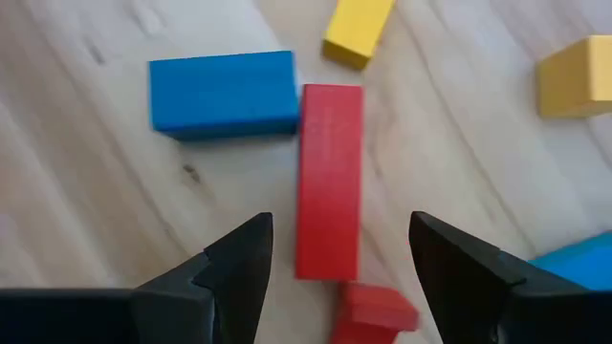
Q: With x counting up from the image's left edge, would assigning the blue bar located at (x=223, y=93)'s x to the small red block located at (x=376, y=311) by mistake give an x that is too large or too small?
A: too small
Q: Reading the photo row by row from the top, which of the blue bar located at (x=223, y=93) or the red bar located at (x=329, y=177) would you reach first?
A: the blue bar
Q: Which appears later when sweeping across the photo from left to right, the red bar located at (x=329, y=177) or the blue bar located at (x=223, y=93)?
A: the red bar
